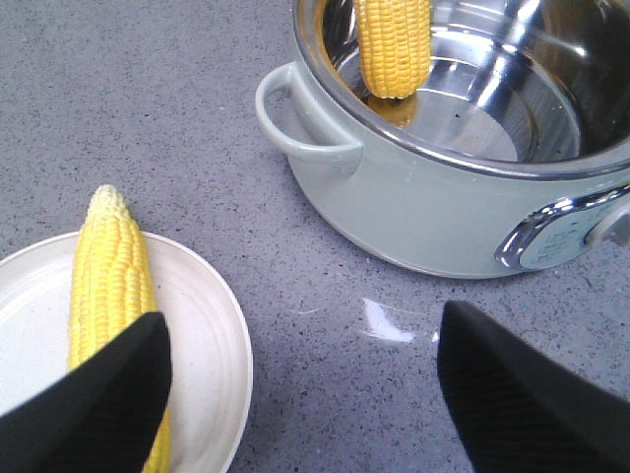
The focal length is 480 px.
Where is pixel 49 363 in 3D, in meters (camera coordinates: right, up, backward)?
(-0.157, -0.090, -0.302)

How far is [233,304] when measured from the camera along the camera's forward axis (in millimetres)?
305

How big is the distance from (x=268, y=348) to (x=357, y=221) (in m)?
0.10

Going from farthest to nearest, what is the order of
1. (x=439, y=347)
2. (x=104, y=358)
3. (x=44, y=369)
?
(x=44, y=369) → (x=439, y=347) → (x=104, y=358)

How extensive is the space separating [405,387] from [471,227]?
0.376ft

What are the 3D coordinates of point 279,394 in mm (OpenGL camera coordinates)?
(-16, -111, -305)

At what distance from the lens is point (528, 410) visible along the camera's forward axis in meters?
0.08

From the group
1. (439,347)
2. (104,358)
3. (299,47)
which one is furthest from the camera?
(299,47)

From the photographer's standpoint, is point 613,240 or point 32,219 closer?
point 613,240

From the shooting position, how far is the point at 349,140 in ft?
0.85

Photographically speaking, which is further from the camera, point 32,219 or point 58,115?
point 58,115

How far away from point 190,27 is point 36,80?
5.84 inches

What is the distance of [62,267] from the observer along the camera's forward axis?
1.065 ft

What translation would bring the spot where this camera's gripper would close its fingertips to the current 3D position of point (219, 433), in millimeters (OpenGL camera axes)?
(-49, -92, -157)

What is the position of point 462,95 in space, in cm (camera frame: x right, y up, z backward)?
(12.8, 9.9, -39.8)

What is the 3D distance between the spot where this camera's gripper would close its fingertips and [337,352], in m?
0.21

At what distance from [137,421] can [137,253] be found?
0.701 feet

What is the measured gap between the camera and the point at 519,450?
0.271ft

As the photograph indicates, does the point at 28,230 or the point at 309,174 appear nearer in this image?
the point at 309,174

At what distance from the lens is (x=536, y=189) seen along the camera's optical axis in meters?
0.24

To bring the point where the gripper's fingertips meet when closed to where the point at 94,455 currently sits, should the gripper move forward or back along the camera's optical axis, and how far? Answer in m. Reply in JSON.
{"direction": "back", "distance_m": 0.042}

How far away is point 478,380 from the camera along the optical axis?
0.10 meters

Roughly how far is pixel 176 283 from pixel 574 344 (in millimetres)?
269

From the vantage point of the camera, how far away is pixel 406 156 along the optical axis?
0.803 ft

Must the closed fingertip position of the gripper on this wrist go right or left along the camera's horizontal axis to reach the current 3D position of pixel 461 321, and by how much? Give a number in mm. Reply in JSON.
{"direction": "right", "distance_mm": 33}

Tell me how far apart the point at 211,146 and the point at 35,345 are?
7.55 inches

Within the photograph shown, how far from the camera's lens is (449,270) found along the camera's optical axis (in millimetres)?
306
